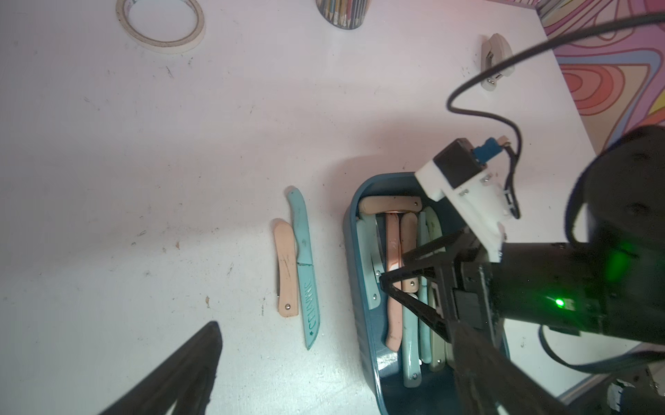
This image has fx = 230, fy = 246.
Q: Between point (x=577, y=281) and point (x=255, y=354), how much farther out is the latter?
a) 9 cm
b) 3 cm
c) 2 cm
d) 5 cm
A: a)
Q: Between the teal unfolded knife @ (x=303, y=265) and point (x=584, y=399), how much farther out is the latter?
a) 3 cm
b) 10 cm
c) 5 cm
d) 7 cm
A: d)
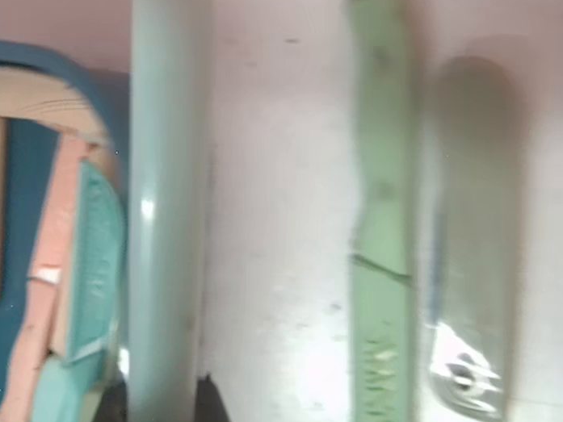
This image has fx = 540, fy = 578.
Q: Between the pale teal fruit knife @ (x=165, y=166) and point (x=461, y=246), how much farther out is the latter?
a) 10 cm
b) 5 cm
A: a)
